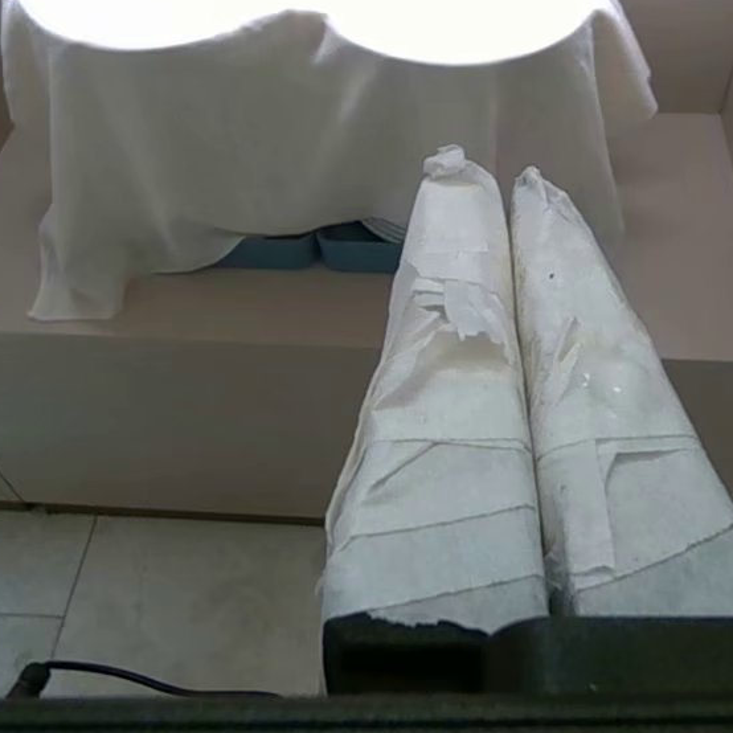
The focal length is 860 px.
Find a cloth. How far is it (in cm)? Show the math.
Position in the image: (241, 80)
Opposite edges: (47, 135), (645, 64)
Apparent size = √((645 − 47)² + (135 − 64)²) = 602 px
True size ≈ 51.4 cm
Distance = focal length × true size / apparent size = 860 × 51.4 / 602 = 73.4 cm
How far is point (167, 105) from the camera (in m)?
0.697
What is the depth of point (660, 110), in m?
0.996
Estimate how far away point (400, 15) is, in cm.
66.8
